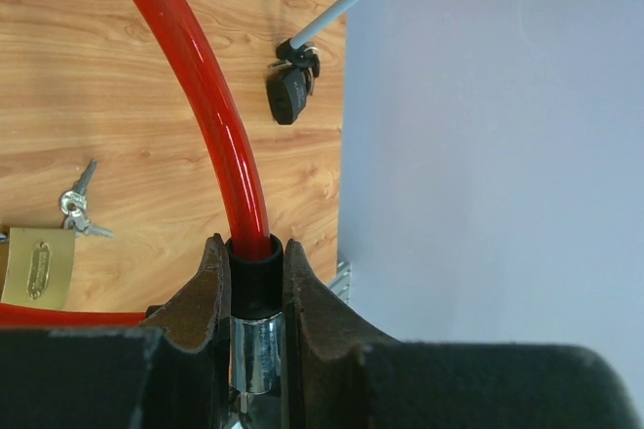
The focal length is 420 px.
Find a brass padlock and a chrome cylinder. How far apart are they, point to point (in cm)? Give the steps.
Brass padlock: at (34, 258), depth ≈ 26.9 cm
Chrome cylinder: at (255, 333), depth ≈ 12.9 cm
Difference in the image plane ≈ 14.5 cm
Depth difference = 26.9 - 12.9 = 14.0 cm
Distance = sqrt(difference in the image plane^2 + depth difference^2) = sqrt(14.5^2 + 14.0^2) = 20.2 cm
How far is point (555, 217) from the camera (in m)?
0.605
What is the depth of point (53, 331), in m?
0.035
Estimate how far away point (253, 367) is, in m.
0.129
